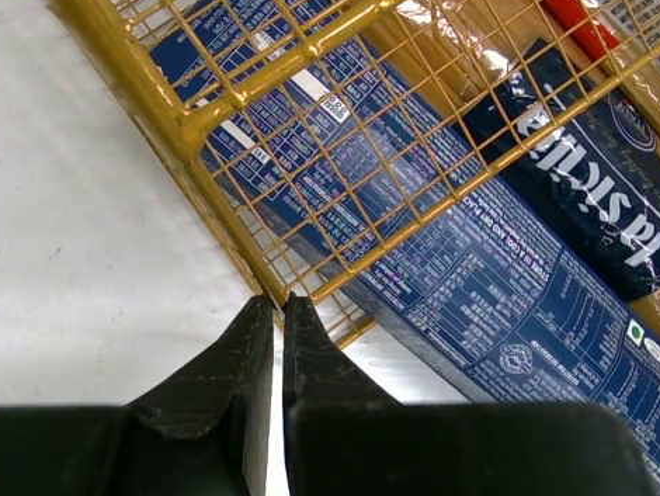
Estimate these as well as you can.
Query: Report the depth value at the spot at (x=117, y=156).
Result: ~0.220 meters
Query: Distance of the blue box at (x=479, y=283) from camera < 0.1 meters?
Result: no
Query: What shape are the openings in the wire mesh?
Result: Rectangular, like a grid
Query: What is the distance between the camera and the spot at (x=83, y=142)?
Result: ~0.217 meters
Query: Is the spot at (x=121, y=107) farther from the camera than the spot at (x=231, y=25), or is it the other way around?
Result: the spot at (x=121, y=107)
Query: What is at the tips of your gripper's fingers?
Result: The edge of a gold wire basket
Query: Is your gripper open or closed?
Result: It is closed, or very nearly so, with its fingertips almost together.
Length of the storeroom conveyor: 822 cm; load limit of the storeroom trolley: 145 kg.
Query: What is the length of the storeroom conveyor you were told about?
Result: 822 cm
